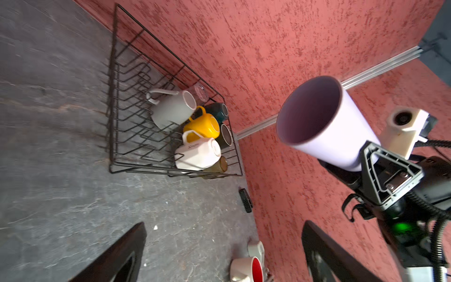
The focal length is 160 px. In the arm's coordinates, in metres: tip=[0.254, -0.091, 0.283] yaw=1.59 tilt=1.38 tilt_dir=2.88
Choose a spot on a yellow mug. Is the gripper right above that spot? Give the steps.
Yellow mug: pixel (202, 124)
Spot straight below the gripper: (41, 272)
Error right in the picture ≈ 0.147 m
Error up in the picture ≈ 0.338 m
Picture right, in the arm's axes = (cos(yaw), sin(yaw)) = (cos(1.59), sin(1.59)) = (-0.019, 1.000)
Picture up, in the arm's axes = (-sin(yaw), cos(yaw)) = (-1.000, -0.019)
Move = error right * picture right + error up * picture up = 0.147 * (-0.019, 1.000) + 0.338 * (-1.000, -0.019) = (-0.341, 0.141) m
Goal = tip + move = (0.254, -0.091) + (-0.341, 0.141) = (-0.087, 0.050) m
Length of the move = sqrt((-0.341)^2 + 0.141^2) = 0.369 m
Lined up (within 0.02 m)? 0.369 >= 0.02, so no
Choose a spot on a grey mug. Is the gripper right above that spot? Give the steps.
Grey mug: pixel (171, 110)
Spot straight below the gripper: (41, 272)
Error right in the picture ≈ 0.043 m
Error up in the picture ≈ 0.300 m
Picture right, in the arm's axes = (cos(yaw), sin(yaw)) = (cos(1.59), sin(1.59)) = (-0.019, 1.000)
Picture up, in the arm's axes = (-sin(yaw), cos(yaw)) = (-1.000, -0.019)
Move = error right * picture right + error up * picture up = 0.043 * (-0.019, 1.000) + 0.300 * (-1.000, -0.019) = (-0.301, 0.037) m
Goal = tip + move = (0.254, -0.091) + (-0.301, 0.037) = (-0.047, -0.054) m
Length of the move = sqrt((-0.301)^2 + 0.037^2) = 0.303 m
Lined up (within 0.02 m)? 0.303 >= 0.02, so no
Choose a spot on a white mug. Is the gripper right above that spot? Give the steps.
White mug: pixel (197, 152)
Spot straight below the gripper: (41, 272)
Error right in the picture ≈ 0.142 m
Error up in the picture ≈ 0.234 m
Picture right, in the arm's axes = (cos(yaw), sin(yaw)) = (cos(1.59), sin(1.59)) = (-0.019, 1.000)
Picture up, in the arm's axes = (-sin(yaw), cos(yaw)) = (-1.000, -0.019)
Move = error right * picture right + error up * picture up = 0.142 * (-0.019, 1.000) + 0.234 * (-1.000, -0.019) = (-0.237, 0.138) m
Goal = tip + move = (0.254, -0.091) + (-0.237, 0.138) = (0.017, 0.047) m
Length of the move = sqrt((-0.237)^2 + 0.138^2) = 0.274 m
Lined up (within 0.02 m)? 0.274 >= 0.02, so no
